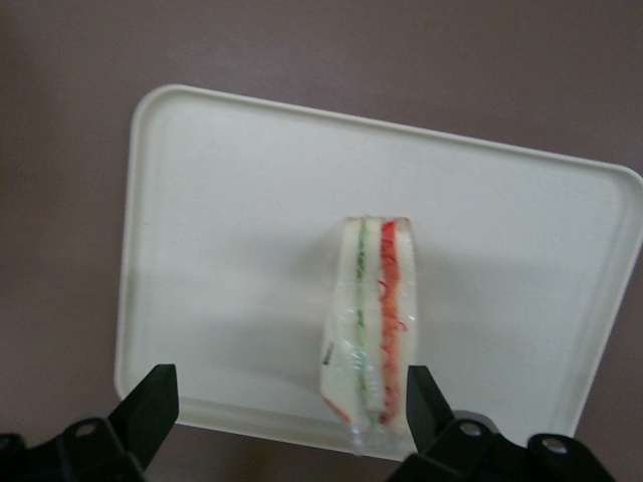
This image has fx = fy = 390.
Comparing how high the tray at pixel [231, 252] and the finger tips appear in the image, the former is higher.
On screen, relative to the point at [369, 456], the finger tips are higher.
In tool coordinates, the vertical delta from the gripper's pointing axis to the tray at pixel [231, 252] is 24 mm up.
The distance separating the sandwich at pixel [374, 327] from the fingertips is 104 mm.
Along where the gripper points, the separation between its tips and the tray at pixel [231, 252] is 147 mm.
